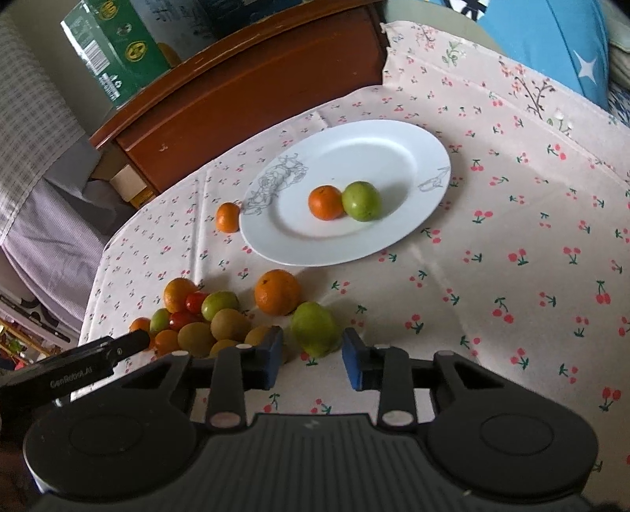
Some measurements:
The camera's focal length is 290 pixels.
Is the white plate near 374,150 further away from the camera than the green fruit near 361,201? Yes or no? yes
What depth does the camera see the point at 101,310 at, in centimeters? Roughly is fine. 32
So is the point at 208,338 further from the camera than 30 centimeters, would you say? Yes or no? no
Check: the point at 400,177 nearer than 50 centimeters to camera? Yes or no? yes
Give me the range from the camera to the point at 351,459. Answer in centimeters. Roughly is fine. 4
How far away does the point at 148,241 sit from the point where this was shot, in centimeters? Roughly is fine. 37
